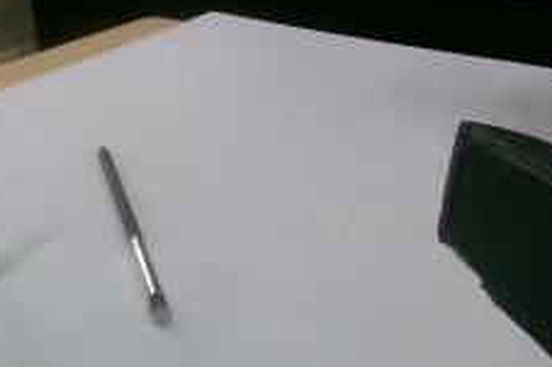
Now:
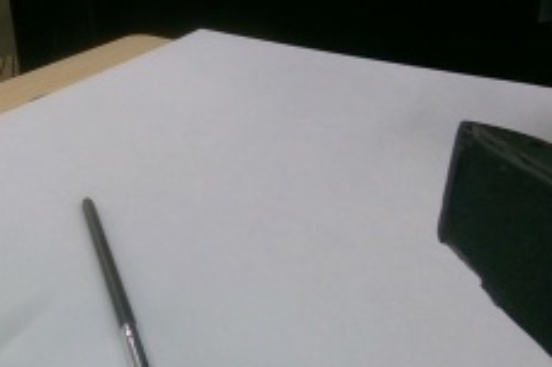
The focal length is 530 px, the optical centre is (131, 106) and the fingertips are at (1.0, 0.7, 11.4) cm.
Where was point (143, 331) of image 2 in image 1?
[149, 245]
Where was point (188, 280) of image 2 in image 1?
[188, 210]
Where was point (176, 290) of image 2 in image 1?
[178, 216]
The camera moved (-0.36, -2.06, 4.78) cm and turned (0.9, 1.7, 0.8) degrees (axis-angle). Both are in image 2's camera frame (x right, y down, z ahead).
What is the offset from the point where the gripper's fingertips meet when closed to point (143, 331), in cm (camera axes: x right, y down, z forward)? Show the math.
Same point in image 1: (149, 245)
Lens distortion: small
With the camera's turn undone = (149, 245) rotated by (-0.9, -1.7, -0.8) degrees = (135, 254)
Disparity in y = 254 - 331 = -77 px
Pixels from centre = 254 - 106 = 148 px
Depth = (focal length · move down - pixels from centre · move ahead) / disparity = (530 · (-2.06) - 148 · 4.78) / (-77) = (-1091.8 - 707.44) / (-77) = -1799.24 / (-77) = 23.4 cm
Right of the camera = (x - centre x) · depth / focal length = (143 - 131) · 23.4 / 530 = 0.5 cm
Down from the camera = (y - centre y) · depth / focal length = (331 - 106) · 23.4 / 530 = 9.9 cm
From the fingertips = (right, down, depth) - fingertips = (0.5, 9.9, 23.4) - (1.0, 0.7, 11.4) = (-0.5, 9.2, 12.0) cm
Would the fingertips close on that exact spot? no
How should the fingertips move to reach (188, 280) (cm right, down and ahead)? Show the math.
Same point in image 1: (188, 210)
Lens distortion: small
With the camera's turn undone = (188, 210) rotated by (-0.9, -1.7, -0.8) degrees = (174, 218)
Disparity in y = 218 - 280 = -62 px
Pixels from centre = 218 - 106 = 112 px
Depth = (focal length · move down - pixels from centre · move ahead) / disparity = (530 · (-2.06) - 112 · 4.78) / (-62) = (-1091.8 - 535.36) / (-62) = -1627.16 / (-62) = 26.2 cm
Right of the camera = (x - centre x) · depth / focal length = (188 - 131) · 26.2 / 530 = 2.8 cm
Down from the camera = (y - centre y) · depth / focal length = (280 - 106) · 26.2 / 530 = 8.6 cm
From the fingertips = (right, down, depth) - fingertips = (2.8, 8.6, 26.2) - (1.0, 0.7, 11.4) = (1.8, 7.9, 14.8) cm
Would the fingertips close on that exact spot? no
